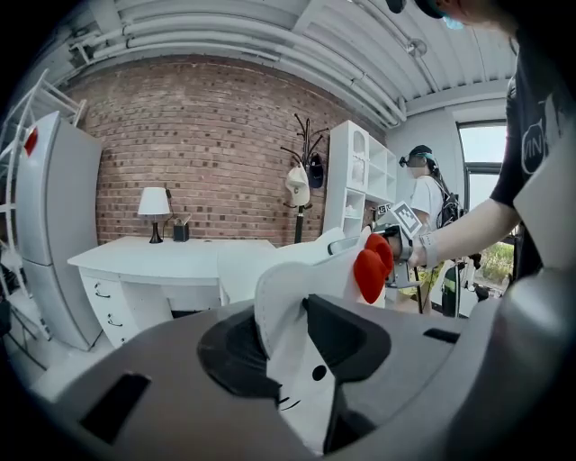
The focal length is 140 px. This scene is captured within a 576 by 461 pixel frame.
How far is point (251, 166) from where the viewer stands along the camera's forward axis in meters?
1.053

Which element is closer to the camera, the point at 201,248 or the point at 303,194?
the point at 201,248

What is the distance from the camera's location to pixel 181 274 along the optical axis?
0.460m

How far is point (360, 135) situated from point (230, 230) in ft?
4.931

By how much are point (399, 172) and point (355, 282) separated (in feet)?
7.324

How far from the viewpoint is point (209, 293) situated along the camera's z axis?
0.928 m

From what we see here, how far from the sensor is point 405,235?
0.188m

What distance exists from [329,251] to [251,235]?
1.014 m

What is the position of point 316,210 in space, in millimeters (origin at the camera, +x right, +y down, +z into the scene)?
(277, -199, 1381)

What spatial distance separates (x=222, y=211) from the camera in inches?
40.24

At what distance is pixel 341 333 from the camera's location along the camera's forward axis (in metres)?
0.068

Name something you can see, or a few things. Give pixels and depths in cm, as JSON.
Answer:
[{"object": "white bag", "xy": [280, 299], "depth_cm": 9.7}]

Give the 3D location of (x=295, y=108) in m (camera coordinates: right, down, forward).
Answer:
(0.061, -1.217, 1.100)

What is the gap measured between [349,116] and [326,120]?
457 mm

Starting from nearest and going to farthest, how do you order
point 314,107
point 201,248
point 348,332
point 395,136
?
point 348,332 < point 201,248 < point 314,107 < point 395,136

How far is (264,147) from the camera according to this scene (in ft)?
3.492

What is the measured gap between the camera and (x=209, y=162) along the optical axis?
914 millimetres

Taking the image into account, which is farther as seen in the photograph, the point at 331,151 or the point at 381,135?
the point at 381,135
